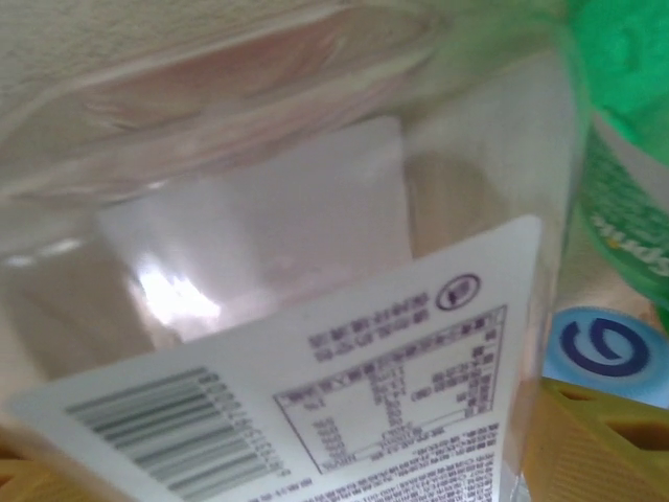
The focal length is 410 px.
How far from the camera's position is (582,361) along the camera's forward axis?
0.100 m

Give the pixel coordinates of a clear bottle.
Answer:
(314, 261)

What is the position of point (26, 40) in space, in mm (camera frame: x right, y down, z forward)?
(-40, -27, 53)

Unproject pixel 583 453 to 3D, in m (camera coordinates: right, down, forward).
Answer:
(0.042, 0.034, 0.066)

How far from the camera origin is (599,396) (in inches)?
3.02

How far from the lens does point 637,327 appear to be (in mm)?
103

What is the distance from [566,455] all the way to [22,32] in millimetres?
106

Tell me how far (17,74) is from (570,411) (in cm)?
10.1

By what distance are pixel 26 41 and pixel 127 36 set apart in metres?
0.012

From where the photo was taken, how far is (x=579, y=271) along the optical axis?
0.118 m

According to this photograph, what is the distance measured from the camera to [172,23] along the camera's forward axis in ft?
0.185

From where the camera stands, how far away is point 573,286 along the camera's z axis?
12.1 centimetres

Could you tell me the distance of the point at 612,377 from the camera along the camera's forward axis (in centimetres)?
9.6

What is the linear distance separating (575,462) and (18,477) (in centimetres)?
8.7

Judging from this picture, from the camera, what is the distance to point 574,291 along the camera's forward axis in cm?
12.2
